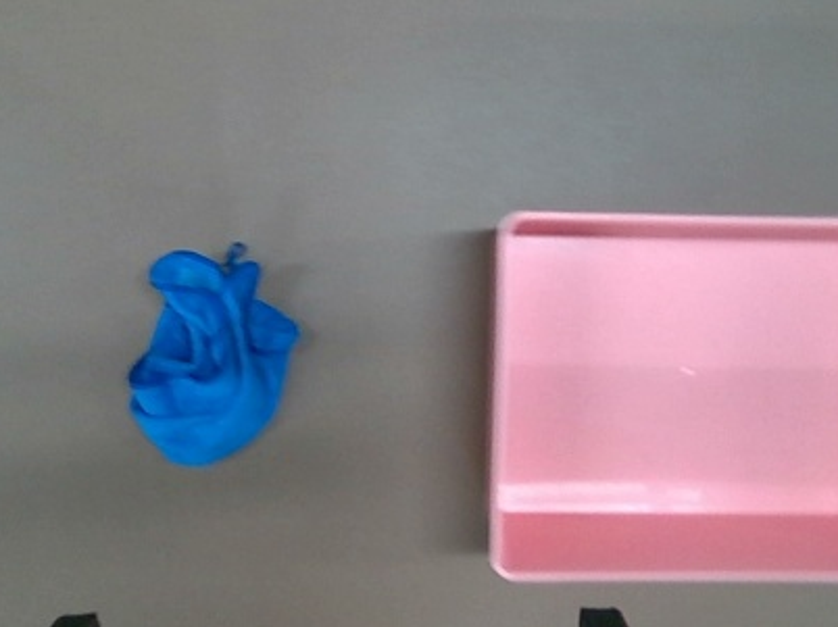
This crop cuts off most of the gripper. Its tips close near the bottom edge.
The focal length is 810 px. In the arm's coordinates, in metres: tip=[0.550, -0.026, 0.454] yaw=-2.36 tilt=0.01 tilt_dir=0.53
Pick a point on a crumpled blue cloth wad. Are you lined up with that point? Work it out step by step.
Crumpled blue cloth wad: at (209, 359)
Going straight down, the gripper lands at: (381, 344)
Error right in the image ≈ -0.124 m
Error up in the image ≈ -0.005 m
Image right, in the arm's axes = (cos(yaw), sin(yaw)) = (cos(-2.36), sin(-2.36)) = (-0.710, -0.704)
Image up, in the arm's axes = (-sin(yaw), cos(yaw)) = (0.704, -0.710)
Move = error right × image right + error up × image up = -0.124 × (-0.710, -0.704) + (-0.005) × (0.704, -0.710) = (0.085, 0.091) m
New position = tip + move = (0.550, -0.026) + (0.085, 0.091) = (0.635, 0.065) m
Distance to move = √(0.085² + 0.091²) = 0.125 m
Lined up (within 0.02 m)? 0.125 ≥ 0.02, so no
